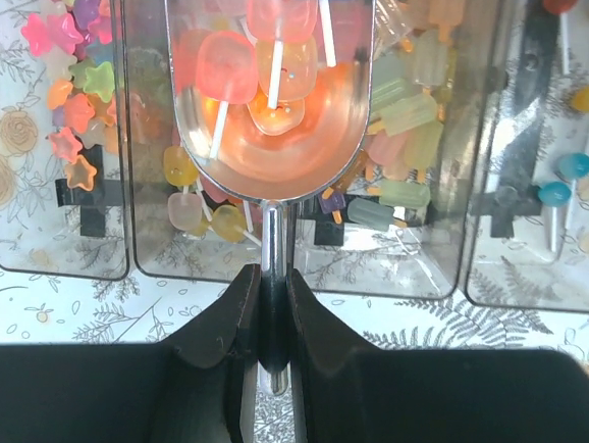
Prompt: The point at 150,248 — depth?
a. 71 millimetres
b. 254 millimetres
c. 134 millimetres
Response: b. 254 millimetres

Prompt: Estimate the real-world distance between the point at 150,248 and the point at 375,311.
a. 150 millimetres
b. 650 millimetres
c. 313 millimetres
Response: a. 150 millimetres

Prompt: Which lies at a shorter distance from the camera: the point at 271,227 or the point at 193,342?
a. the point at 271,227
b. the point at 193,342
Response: b. the point at 193,342

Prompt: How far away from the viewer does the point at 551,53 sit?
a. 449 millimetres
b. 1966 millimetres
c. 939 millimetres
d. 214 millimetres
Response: d. 214 millimetres

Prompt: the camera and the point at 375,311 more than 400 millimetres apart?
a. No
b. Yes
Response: a. No

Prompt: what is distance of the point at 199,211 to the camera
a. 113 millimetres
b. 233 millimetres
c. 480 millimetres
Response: b. 233 millimetres

